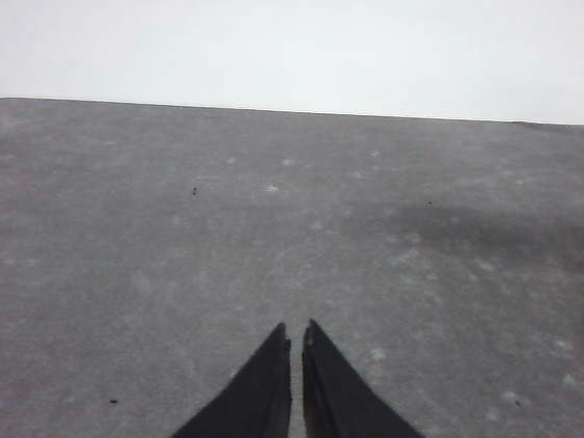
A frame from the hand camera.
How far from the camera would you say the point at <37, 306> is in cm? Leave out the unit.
31.1
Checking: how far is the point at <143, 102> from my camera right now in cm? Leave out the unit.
69.5
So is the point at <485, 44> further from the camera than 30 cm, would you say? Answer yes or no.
Yes.
